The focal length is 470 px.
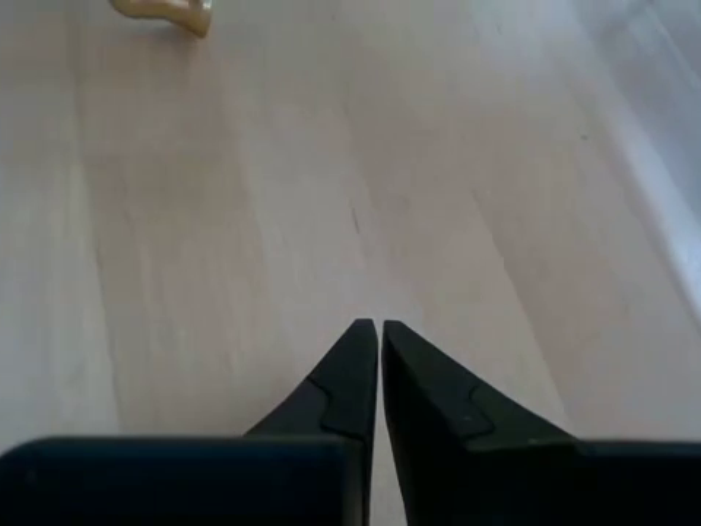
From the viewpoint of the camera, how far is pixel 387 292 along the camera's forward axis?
0.528ft

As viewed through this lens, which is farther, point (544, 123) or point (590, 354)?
point (544, 123)

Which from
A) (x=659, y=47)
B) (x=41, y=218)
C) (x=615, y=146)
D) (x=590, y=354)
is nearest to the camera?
(x=41, y=218)

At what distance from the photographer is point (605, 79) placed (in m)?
0.28

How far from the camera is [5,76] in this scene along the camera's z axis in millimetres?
140

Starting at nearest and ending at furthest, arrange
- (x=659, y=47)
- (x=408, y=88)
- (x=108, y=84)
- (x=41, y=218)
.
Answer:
(x=41, y=218) < (x=108, y=84) < (x=408, y=88) < (x=659, y=47)

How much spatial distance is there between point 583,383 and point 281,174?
5.28 inches

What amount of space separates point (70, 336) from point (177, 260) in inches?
1.34

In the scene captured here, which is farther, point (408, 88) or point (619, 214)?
point (619, 214)

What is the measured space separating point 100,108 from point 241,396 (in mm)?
101

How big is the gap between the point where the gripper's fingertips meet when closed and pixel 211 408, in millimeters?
52

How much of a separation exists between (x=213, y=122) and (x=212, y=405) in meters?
0.09

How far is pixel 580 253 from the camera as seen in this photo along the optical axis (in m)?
0.21

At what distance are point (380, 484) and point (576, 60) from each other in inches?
10.02

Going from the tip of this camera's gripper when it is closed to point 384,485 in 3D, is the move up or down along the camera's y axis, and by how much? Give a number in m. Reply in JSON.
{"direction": "down", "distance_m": 0.045}

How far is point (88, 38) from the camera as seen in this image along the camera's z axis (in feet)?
0.51

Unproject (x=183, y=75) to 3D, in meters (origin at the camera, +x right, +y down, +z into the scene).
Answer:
(-0.059, -0.066, 0.165)

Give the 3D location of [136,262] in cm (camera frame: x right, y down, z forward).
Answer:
(-6.1, 0.0, 13.3)

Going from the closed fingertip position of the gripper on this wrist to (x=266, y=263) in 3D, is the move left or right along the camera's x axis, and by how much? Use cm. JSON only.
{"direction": "left", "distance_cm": 3.4}

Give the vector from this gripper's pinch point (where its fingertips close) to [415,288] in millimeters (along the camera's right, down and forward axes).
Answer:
(15, -9, 56)

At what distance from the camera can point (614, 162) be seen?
0.24 metres

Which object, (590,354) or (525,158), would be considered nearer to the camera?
(590,354)

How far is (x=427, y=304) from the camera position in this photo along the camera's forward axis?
0.542ft

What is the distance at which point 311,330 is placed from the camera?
145mm

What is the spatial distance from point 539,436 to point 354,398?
2.5 centimetres

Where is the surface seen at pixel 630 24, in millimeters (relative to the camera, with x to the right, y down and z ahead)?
(186, -159, 318)

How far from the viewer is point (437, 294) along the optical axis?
0.553 ft
